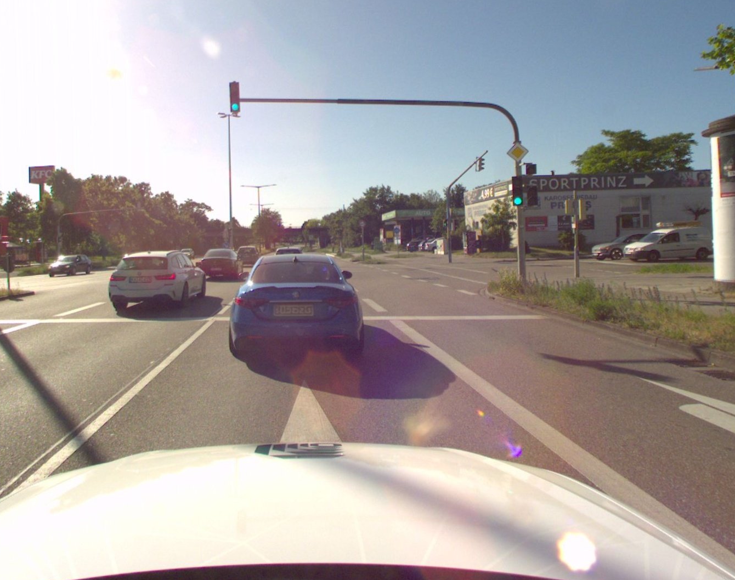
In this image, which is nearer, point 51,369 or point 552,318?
point 51,369

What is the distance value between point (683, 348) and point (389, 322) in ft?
15.2

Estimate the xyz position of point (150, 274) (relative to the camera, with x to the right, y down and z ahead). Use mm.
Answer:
(-5037, -343, 11625)

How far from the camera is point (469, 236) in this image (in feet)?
155

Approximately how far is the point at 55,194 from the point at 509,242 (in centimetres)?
4782

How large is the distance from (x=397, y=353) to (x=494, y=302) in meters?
7.00

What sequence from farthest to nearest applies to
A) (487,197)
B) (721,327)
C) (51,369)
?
(487,197) > (721,327) > (51,369)

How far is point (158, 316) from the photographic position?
37.3 ft

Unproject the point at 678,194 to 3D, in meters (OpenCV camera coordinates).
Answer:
(25.70, -8.22, 48.79)

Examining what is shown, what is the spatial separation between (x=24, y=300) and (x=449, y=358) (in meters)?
14.0

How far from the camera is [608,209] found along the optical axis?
1895 inches

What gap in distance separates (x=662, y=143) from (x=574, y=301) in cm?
6831

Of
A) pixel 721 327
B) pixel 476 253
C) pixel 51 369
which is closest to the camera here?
pixel 51 369

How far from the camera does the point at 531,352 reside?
809 centimetres

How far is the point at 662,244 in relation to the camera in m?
31.2

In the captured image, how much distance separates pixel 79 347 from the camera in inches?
302

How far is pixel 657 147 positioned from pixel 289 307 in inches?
2867

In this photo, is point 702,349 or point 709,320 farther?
point 709,320

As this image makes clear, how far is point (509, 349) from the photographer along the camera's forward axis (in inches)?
322

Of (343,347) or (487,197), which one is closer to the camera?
(343,347)

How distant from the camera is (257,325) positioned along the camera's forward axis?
6.46m

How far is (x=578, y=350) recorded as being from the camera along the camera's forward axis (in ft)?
27.1

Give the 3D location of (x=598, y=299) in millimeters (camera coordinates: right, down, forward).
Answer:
(4151, 127, 10620)
